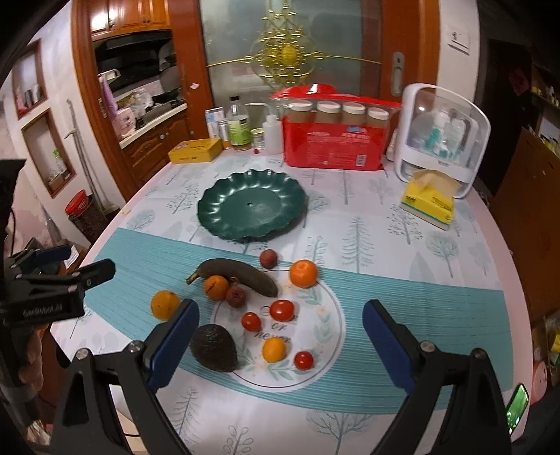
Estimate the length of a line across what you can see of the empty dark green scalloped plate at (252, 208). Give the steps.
Physical span ≈ 24.1 cm
Edge pixels: (197, 210), (307, 201)
Span in pixels = sqrt((307 - 197)^2 + (210 - 201)^2) = 110 px
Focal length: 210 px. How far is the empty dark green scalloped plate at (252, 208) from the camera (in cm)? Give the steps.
Distance from the camera = focal length * physical span / span in pixels = 210 * 24.1 / 110 = 46.0 cm
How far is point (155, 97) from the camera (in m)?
1.421
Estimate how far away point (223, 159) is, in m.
0.652
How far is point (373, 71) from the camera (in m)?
0.469
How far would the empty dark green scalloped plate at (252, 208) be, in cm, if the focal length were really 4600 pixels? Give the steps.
Distance from the camera = focal length * physical span / span in pixels = 4600 * 24.1 / 110 = 1007.8 cm
